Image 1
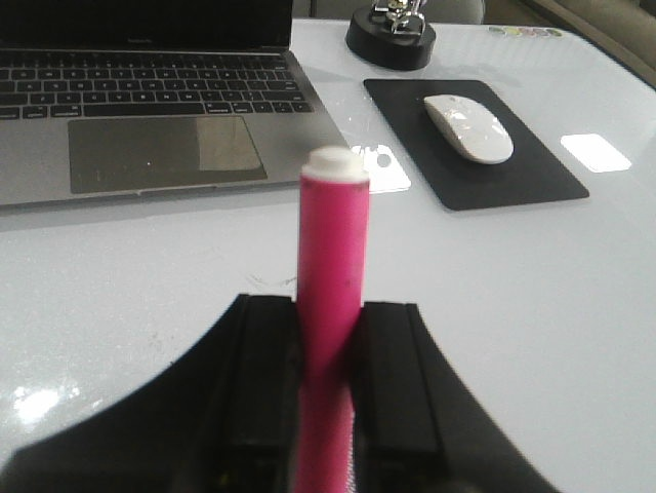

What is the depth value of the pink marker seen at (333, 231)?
The pink marker seen at (333, 231) sits about 9.8 centimetres away.
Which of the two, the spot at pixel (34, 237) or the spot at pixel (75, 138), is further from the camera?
It's the spot at pixel (75, 138).
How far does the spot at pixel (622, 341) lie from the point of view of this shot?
36.0 centimetres or so.
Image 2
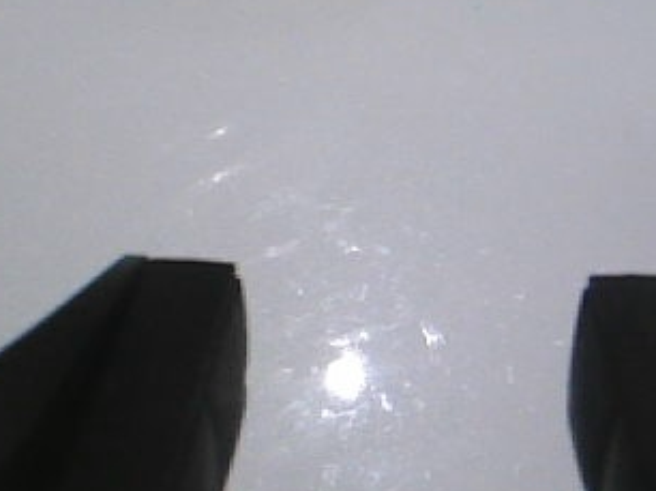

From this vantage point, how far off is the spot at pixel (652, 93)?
It's about 49.9 centimetres away.
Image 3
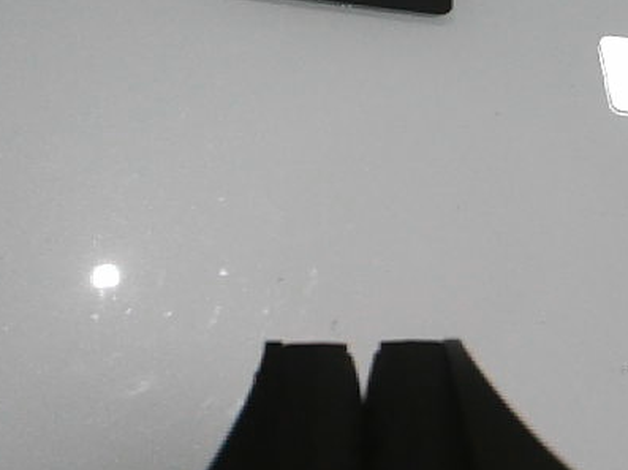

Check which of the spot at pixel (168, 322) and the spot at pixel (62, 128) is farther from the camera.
That's the spot at pixel (62, 128).
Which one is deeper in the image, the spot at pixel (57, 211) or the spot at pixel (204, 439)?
The spot at pixel (57, 211).
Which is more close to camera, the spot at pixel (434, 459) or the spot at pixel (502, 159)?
The spot at pixel (434, 459) is nearer.
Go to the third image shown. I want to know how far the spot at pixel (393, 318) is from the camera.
39.7 centimetres from the camera.
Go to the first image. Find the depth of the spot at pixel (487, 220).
42.3 centimetres or so.
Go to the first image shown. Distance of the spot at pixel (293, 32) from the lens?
59.7 centimetres.
